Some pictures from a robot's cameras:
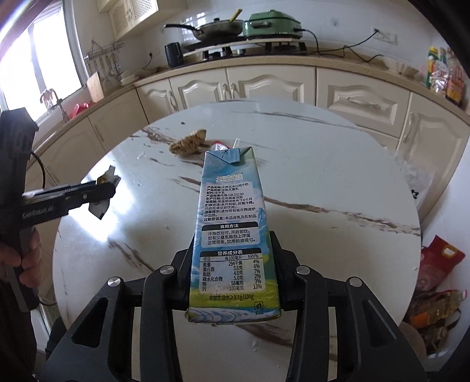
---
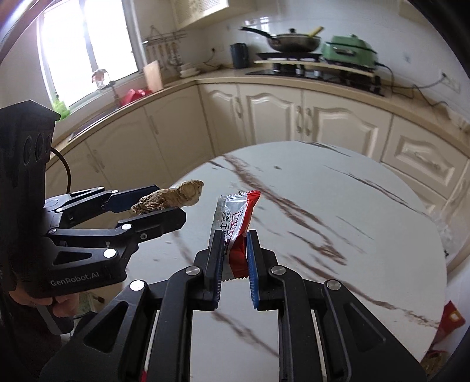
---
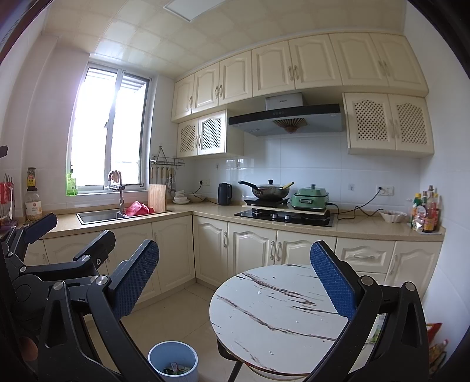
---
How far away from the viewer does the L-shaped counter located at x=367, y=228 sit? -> 95.9 cm
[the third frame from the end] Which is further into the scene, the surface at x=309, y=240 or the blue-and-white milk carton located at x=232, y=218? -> the surface at x=309, y=240
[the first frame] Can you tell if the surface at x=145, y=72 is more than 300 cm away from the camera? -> no
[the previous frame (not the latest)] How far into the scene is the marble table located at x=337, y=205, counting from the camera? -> 26.9 cm
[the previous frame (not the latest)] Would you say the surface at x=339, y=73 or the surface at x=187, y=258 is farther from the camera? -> the surface at x=339, y=73
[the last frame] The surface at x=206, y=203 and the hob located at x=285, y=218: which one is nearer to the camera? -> the hob located at x=285, y=218
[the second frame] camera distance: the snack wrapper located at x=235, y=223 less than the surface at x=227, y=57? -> yes
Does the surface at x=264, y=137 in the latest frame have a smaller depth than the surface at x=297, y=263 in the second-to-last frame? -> no
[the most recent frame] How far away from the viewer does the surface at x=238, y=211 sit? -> 166.5 cm
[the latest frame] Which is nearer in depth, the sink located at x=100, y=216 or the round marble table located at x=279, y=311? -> the round marble table
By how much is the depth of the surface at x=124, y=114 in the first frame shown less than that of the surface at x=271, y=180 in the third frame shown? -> 55.8 cm
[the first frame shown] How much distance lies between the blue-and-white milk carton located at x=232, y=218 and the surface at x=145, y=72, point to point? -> 197.2 cm
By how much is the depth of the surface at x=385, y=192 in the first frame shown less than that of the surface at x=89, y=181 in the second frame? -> 72.4 cm
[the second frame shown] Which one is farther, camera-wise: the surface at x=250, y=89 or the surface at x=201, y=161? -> the surface at x=201, y=161
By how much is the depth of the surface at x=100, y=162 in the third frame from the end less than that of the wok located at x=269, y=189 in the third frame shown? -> 107.2 cm
